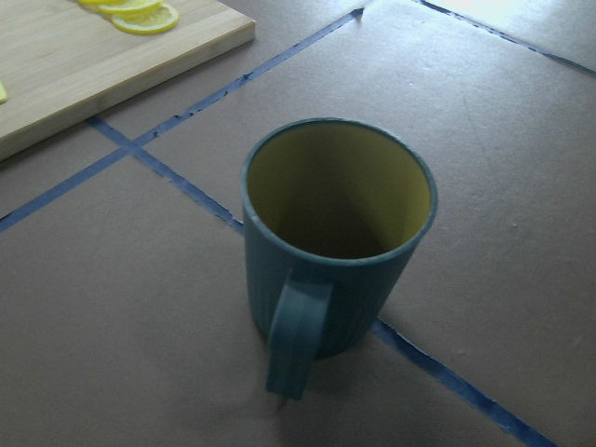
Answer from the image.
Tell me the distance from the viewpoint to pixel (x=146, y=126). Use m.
0.334 m

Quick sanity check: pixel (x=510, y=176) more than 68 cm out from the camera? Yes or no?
no

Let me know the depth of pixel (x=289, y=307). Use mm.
158 mm

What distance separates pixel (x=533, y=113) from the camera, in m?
0.390 m

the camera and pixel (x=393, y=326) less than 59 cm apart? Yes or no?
yes

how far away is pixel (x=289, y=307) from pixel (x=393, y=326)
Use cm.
10.8 cm

